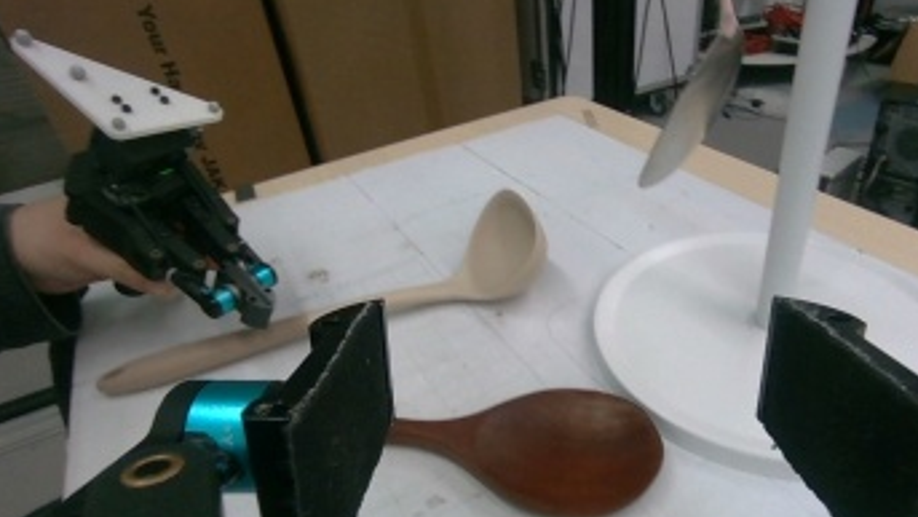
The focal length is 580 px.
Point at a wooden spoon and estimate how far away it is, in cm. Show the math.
Pixel: (560, 446)
Opposite edges: (440, 454), (662, 454)
Span in the image = 662 - 440 = 222 px
Physical span ≈ 10.8 cm
Distance from the camera = focal length · physical span / span in the image = 580 · 10.8 / 222 = 28.2 cm
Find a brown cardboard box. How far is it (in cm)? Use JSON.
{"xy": [191, 41], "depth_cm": 160.1}
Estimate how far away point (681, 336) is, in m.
0.341
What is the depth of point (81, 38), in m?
1.476
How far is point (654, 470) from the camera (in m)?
0.263
